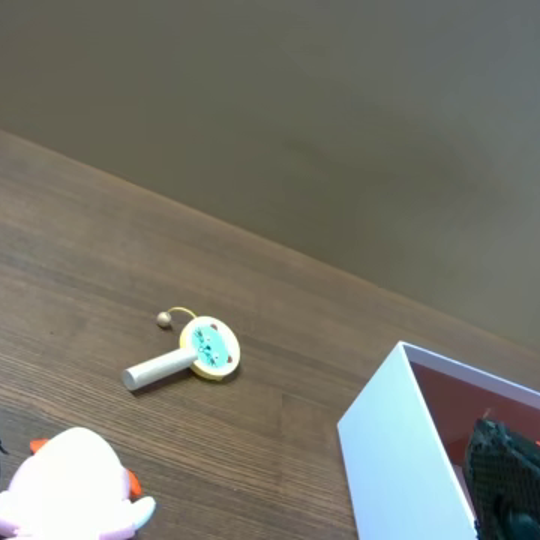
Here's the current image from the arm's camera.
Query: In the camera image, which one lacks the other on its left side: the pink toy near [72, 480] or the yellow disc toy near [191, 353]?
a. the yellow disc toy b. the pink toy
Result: b
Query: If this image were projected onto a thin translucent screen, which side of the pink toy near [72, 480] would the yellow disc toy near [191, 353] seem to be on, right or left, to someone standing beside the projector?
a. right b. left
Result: a
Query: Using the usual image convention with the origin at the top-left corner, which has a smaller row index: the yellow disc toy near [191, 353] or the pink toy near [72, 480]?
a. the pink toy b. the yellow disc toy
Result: b
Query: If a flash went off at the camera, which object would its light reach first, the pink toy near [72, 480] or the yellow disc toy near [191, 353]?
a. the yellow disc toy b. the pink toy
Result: b
